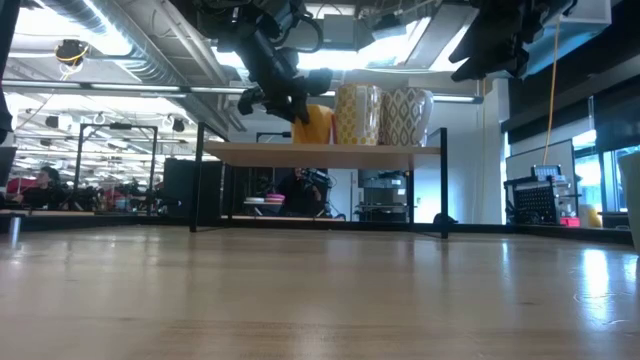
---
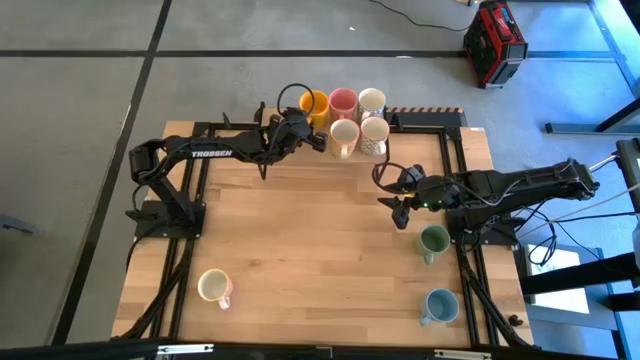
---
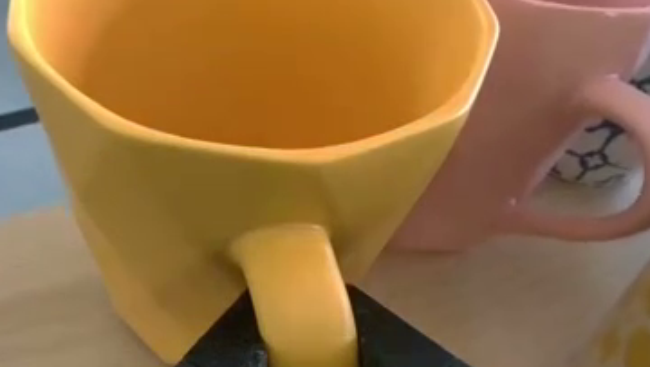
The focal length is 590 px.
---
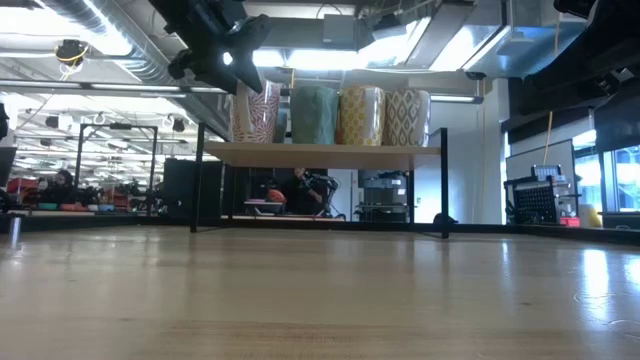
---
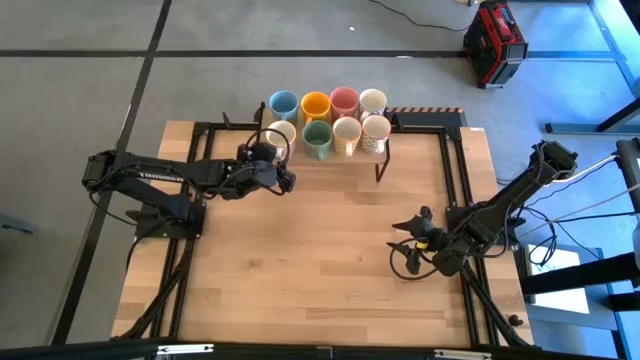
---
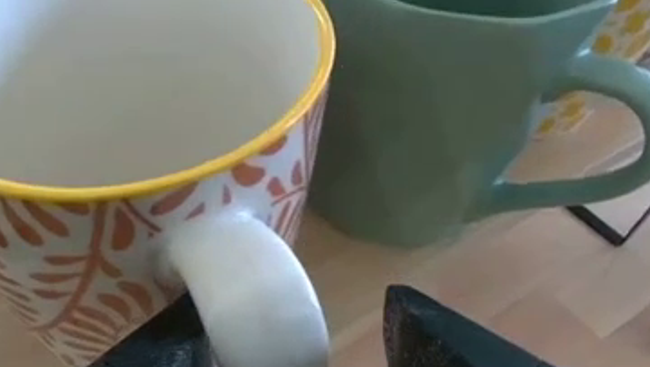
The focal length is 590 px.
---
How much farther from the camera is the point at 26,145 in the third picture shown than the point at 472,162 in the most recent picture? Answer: 50.2 inches
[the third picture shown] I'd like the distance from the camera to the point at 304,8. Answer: about 5.7 inches
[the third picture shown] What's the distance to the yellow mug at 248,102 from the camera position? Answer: about 6.3 inches
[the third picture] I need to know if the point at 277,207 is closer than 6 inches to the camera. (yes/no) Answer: yes
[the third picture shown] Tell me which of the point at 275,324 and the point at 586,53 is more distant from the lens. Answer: the point at 586,53
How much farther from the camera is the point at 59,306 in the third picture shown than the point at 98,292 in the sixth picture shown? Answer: 2.6 inches
